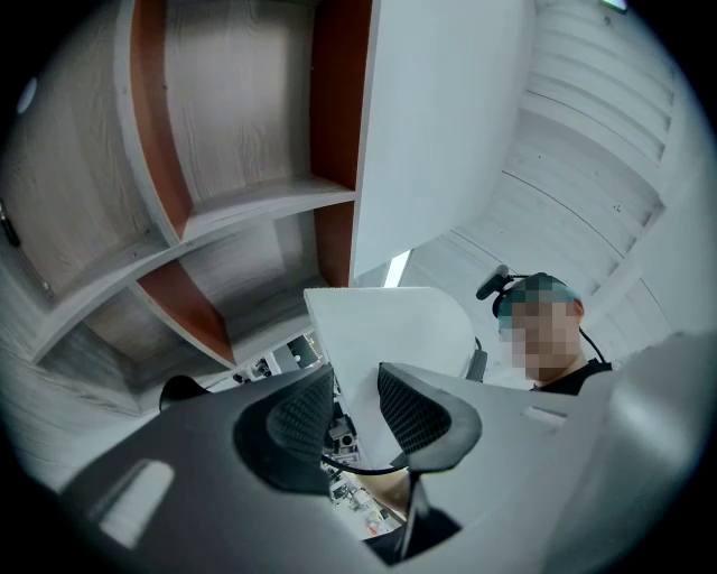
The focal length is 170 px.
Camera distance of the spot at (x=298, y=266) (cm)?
39 centimetres
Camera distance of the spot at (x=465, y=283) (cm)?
172 centimetres
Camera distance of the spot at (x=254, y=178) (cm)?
21 centimetres
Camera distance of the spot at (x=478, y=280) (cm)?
157 centimetres
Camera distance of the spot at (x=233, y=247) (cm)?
26 centimetres
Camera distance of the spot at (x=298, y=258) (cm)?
37 centimetres
